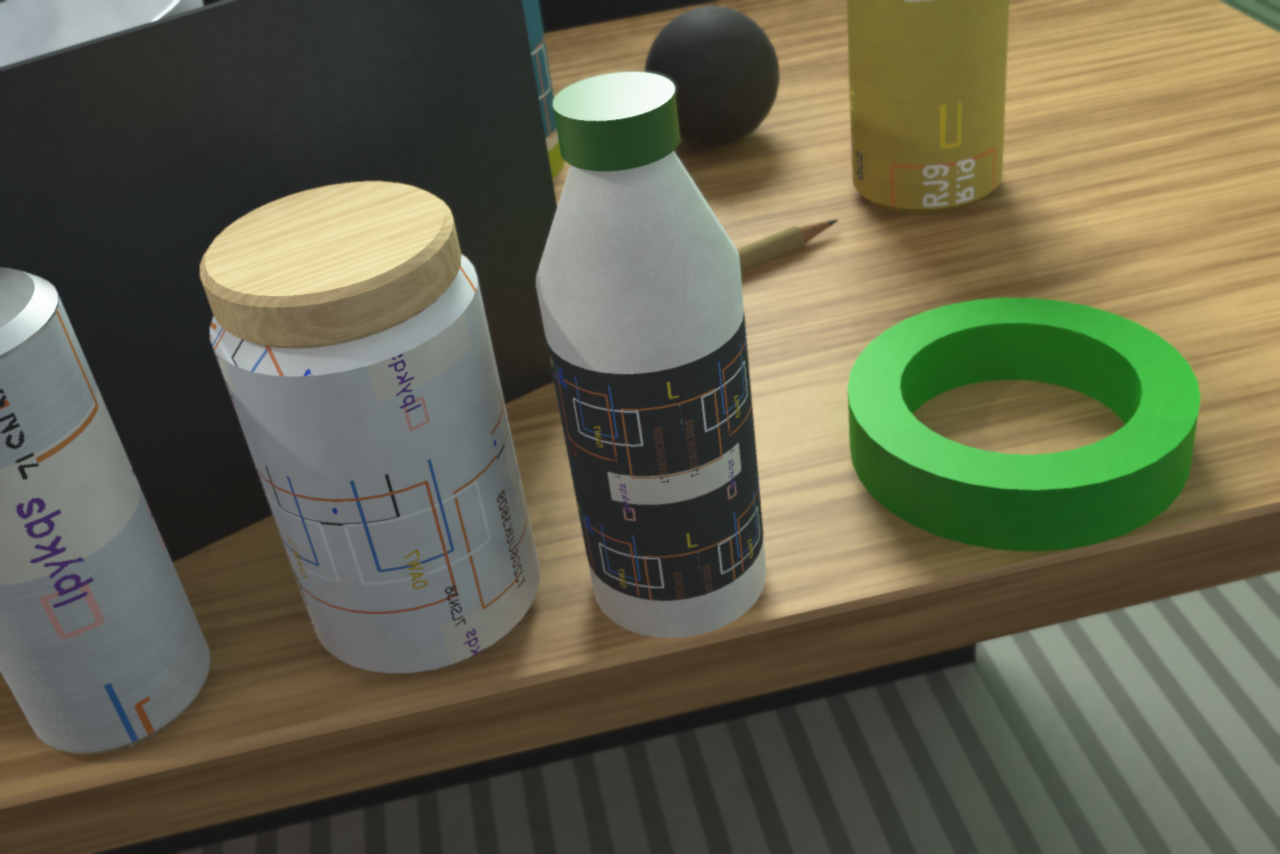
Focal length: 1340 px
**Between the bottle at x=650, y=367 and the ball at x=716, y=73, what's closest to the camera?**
bottle

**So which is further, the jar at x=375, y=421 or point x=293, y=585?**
point x=293, y=585

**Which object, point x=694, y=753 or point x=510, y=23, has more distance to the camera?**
point x=694, y=753

